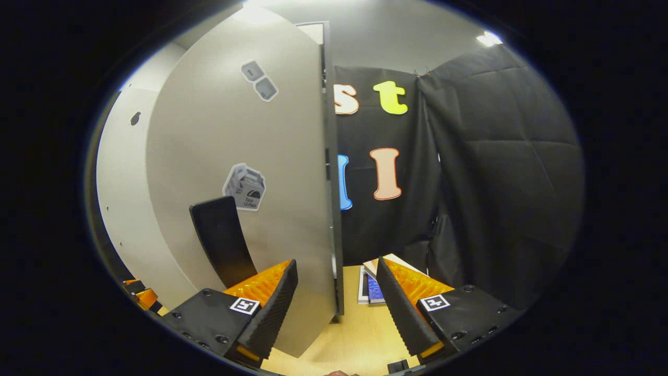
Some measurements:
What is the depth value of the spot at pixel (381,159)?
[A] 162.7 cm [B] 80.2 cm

[B] 80.2 cm

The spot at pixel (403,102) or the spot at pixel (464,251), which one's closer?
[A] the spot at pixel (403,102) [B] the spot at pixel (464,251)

[B] the spot at pixel (464,251)

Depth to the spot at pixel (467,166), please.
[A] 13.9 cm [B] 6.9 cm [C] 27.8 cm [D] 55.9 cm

[D] 55.9 cm

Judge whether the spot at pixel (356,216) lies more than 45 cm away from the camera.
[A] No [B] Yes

[B] Yes

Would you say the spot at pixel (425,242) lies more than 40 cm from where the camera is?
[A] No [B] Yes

[B] Yes

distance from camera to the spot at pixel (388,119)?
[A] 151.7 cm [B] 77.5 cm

[B] 77.5 cm

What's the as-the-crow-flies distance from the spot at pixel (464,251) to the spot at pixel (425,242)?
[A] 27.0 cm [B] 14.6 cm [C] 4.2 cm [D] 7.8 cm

[A] 27.0 cm

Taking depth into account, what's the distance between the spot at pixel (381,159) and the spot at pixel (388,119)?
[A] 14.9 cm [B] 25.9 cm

[B] 25.9 cm

